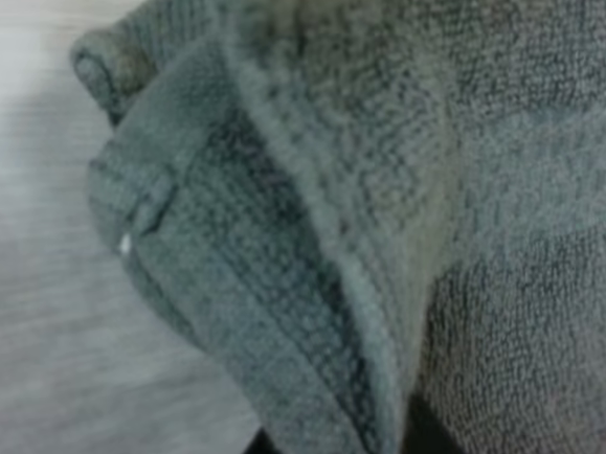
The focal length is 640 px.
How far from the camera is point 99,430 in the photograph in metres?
0.116

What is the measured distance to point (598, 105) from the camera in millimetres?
145

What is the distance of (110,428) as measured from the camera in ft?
0.385

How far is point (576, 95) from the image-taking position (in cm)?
14.2
